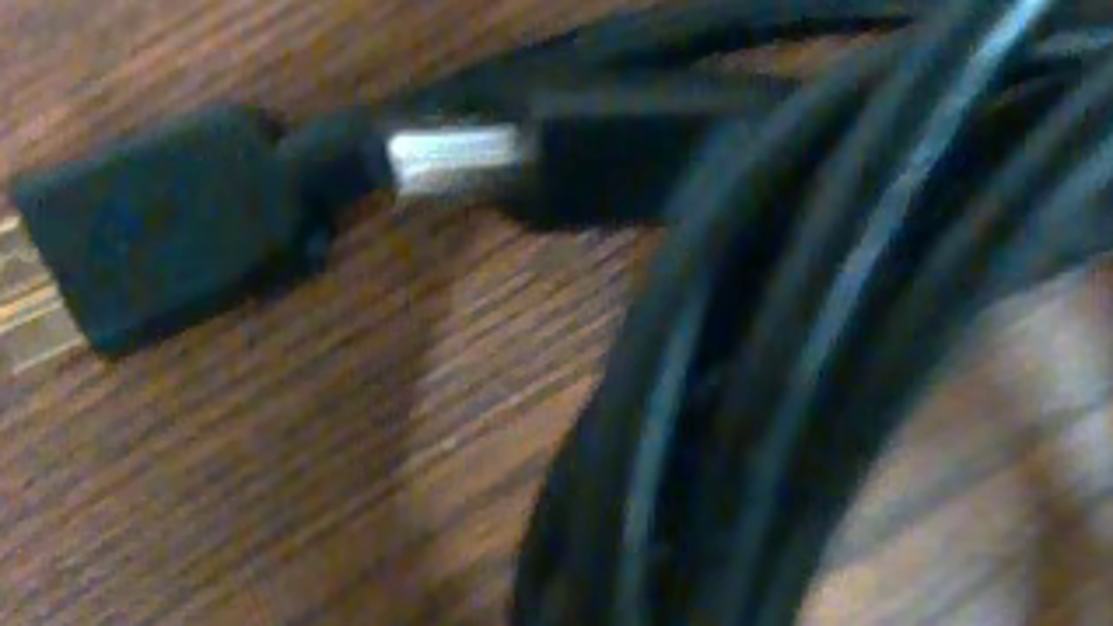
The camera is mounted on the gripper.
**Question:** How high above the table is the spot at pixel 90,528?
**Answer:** Roughly 0.0 centimeters

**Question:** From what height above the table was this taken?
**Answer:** Roughly 10.6 centimeters

